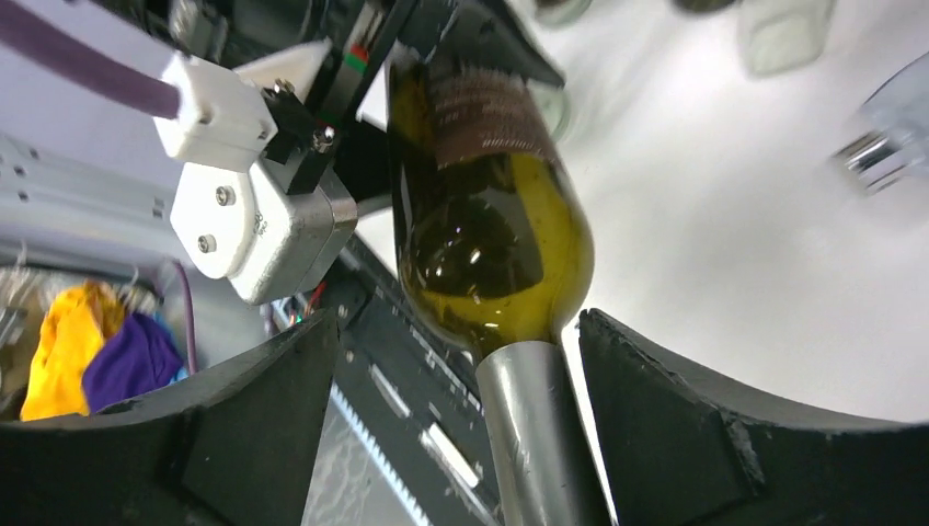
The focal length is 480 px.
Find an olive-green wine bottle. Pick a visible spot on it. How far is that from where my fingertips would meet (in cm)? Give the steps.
Where the fingertips would meet: pixel (457, 318), depth ≈ 15.0 cm
Olive-green wine bottle: pixel (492, 230), depth ≈ 14.3 cm
Forward = object depth - fingertip depth = 14.3 - 15.0 = -0.7 cm
Right of the fingertips ≈ 1.1 cm
Down from the fingertips ≈ -2.7 cm
Distance = sqrt(forward^2 + right^2 + down^2) = sqrt((-0.7)^2 + 1.1^2 + (-2.7)^2) = 3.0 cm
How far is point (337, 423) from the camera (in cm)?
52.3
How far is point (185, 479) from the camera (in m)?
0.067
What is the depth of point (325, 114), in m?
0.163
